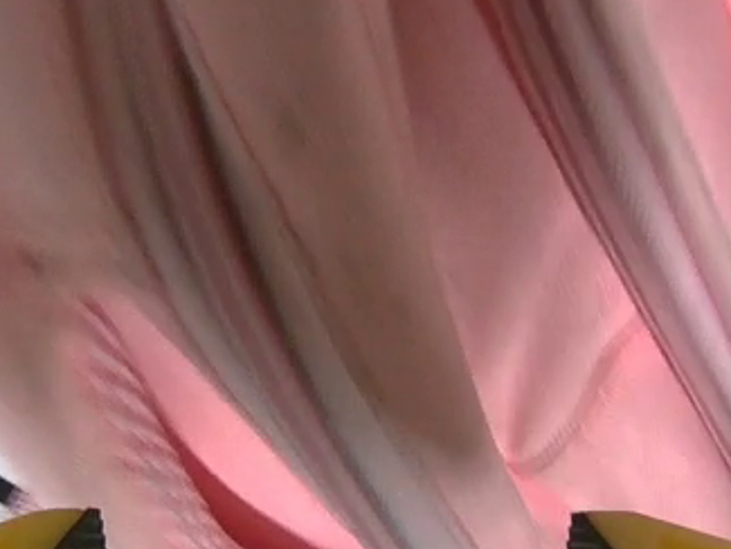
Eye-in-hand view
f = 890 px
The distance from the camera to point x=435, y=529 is 11 cm.
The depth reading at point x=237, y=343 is 10 cm.
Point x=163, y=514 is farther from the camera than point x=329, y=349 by 3 cm.
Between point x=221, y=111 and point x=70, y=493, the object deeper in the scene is point x=70, y=493.
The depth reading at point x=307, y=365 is 10 cm.
